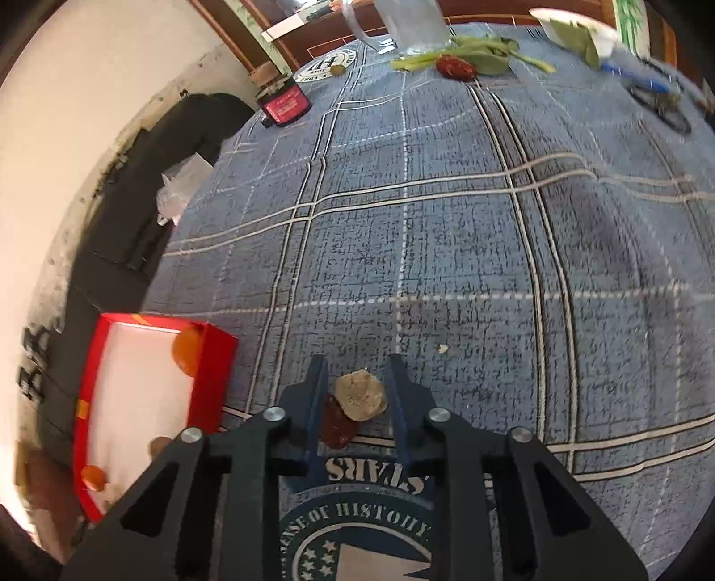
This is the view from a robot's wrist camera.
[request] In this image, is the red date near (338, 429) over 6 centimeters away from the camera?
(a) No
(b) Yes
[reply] b
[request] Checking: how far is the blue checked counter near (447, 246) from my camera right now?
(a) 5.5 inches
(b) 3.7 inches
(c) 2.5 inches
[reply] a
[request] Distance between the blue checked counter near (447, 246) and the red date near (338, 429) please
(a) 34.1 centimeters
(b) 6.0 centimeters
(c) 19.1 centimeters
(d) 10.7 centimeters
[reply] d
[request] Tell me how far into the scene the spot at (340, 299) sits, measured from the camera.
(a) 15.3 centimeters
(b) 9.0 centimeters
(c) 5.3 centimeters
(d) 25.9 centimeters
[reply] a
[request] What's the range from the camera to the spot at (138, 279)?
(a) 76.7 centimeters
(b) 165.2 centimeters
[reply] a
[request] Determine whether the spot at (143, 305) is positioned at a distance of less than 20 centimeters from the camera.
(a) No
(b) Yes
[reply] a
